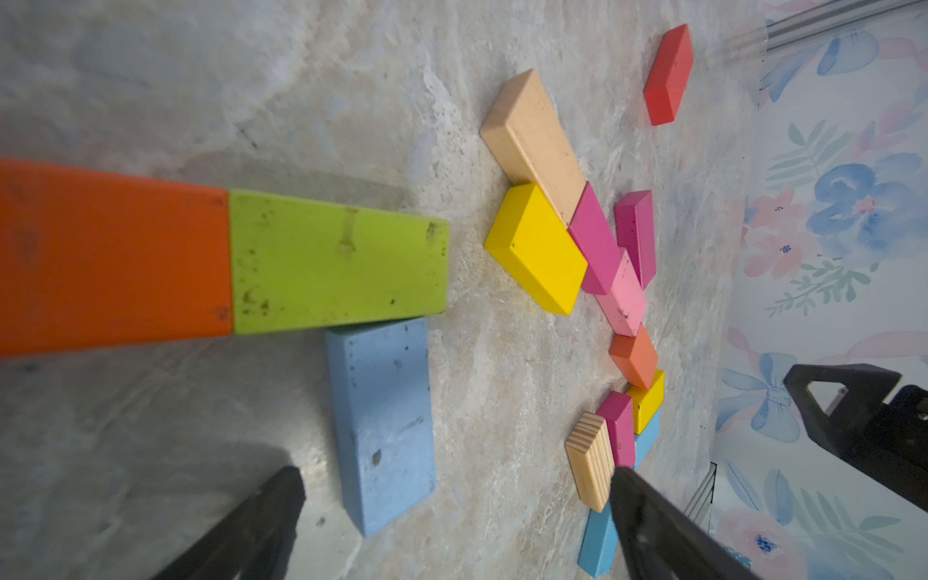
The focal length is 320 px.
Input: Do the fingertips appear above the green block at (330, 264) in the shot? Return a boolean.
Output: False
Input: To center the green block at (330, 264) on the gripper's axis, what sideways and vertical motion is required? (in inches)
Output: Left 1.2 in, up 2.3 in
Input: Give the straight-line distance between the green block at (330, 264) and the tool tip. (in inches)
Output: ~2.6 in
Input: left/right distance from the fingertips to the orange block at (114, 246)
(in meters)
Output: Left 0.059 m
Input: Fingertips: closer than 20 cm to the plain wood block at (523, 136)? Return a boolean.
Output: True
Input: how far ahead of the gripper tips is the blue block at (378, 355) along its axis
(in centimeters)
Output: ~1.3 cm
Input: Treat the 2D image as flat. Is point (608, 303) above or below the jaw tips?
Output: Above
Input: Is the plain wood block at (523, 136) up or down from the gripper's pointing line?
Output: Up
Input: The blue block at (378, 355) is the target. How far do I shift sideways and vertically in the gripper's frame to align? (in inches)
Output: Left 0.9 in, up 1.3 in
